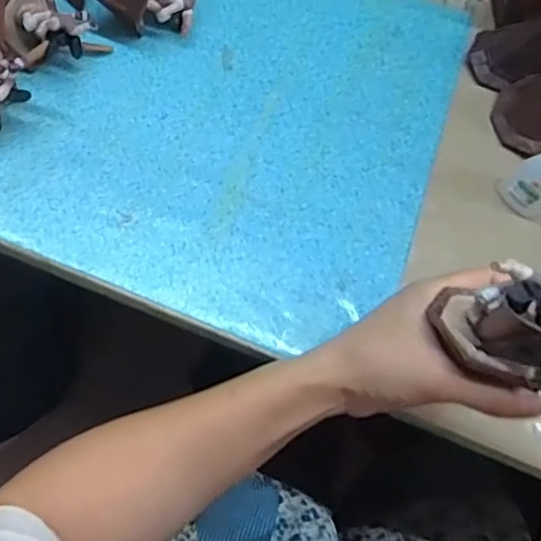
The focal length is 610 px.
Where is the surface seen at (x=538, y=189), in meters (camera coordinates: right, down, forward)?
(0.179, -0.059, 0.493)

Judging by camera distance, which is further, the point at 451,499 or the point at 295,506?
the point at 451,499

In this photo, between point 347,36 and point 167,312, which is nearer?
point 167,312

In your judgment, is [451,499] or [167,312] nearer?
[167,312]

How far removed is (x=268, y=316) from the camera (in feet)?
1.441

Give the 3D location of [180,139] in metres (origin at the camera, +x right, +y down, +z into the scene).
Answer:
(-0.072, -0.103, 0.473)

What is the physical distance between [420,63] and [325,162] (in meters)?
0.132

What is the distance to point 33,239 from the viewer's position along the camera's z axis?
413mm

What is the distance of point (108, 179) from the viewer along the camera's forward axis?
17.60 inches

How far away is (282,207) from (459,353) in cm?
16.7

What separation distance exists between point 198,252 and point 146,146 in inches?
3.81

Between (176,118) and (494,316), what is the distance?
262 mm

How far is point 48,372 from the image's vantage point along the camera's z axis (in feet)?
3.248

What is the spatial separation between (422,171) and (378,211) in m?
0.053

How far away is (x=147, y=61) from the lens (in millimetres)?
495

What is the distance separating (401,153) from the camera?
51.5 cm

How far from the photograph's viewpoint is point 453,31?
57.5 centimetres

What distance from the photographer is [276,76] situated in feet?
1.702

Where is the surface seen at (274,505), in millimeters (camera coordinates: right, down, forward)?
(-2, 181, 498)

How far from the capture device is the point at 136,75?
0.488 metres

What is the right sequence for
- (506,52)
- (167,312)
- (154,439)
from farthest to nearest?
(506,52), (167,312), (154,439)

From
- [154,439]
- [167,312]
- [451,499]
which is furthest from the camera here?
[451,499]

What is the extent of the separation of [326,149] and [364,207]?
54 millimetres
